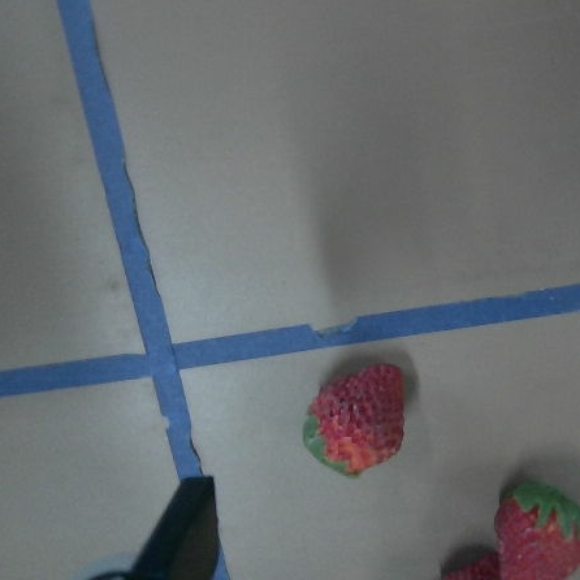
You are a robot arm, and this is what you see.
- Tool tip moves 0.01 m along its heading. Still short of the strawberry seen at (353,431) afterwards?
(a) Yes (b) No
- a
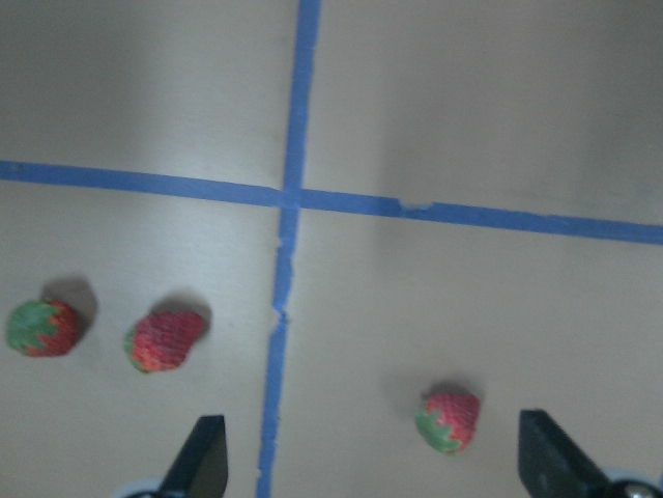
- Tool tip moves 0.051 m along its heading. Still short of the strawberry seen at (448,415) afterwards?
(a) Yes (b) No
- a
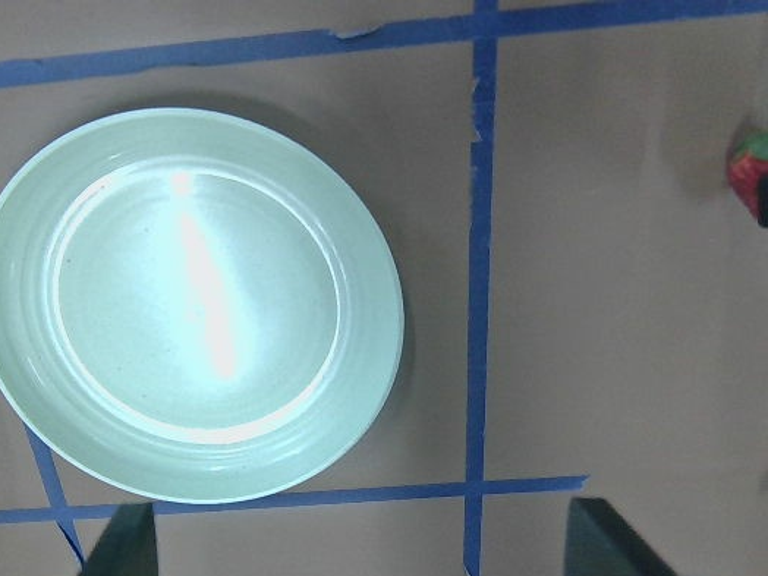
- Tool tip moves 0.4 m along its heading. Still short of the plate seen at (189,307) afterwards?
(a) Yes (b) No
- b
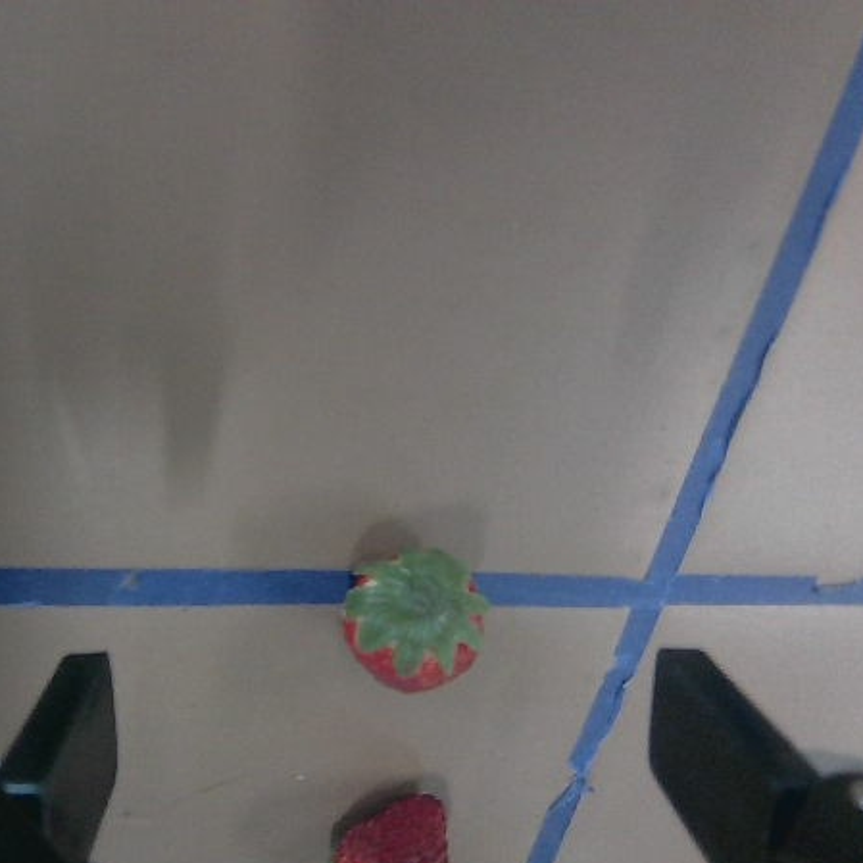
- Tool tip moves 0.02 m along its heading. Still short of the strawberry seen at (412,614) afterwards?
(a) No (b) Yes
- b
